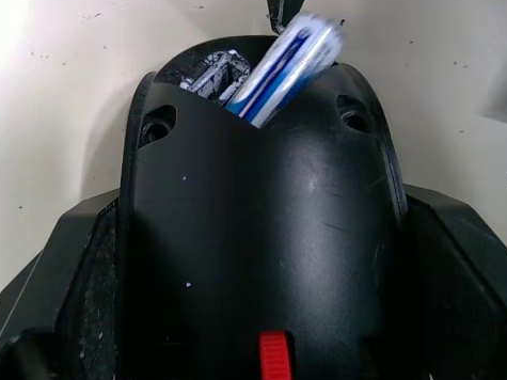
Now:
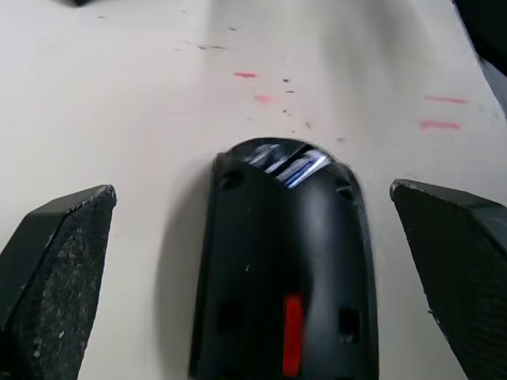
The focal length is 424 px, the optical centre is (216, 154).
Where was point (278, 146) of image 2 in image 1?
[238, 52]
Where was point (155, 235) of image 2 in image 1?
hidden
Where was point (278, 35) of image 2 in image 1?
out of view
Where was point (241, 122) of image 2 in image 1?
[191, 14]
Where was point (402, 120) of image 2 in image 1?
out of view
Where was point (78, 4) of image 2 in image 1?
out of view
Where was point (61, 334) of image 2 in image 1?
on the gripper
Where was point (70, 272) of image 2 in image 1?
on the gripper
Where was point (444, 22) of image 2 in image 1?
out of view
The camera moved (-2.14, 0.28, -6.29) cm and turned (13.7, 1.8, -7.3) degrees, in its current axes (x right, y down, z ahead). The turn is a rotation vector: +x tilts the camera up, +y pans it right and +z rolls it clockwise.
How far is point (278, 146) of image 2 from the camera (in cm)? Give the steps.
Match in image 1: (238, 52)
Lens distortion: small
Corrected for the turn = (238, 52) rotated by (-13.7, -1.8, 7.3) degrees = (230, 158)
Parallax in x = 230 - 278 = -48 px
Pixels from centre = 230 - 216 = 14 px
Depth = (focal length * move right - pixels from centre * move ahead) / parallax = (424 * (-2.14) - 14 * (-6.29)) / (-48) = (-907.36 - (-88.06)) / (-48) = -819.3 / (-48) = 17.1 cm
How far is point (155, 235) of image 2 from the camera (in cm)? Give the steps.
Match in image 1: hidden, so can't triangulate
Depth ≈ 16.4 cm
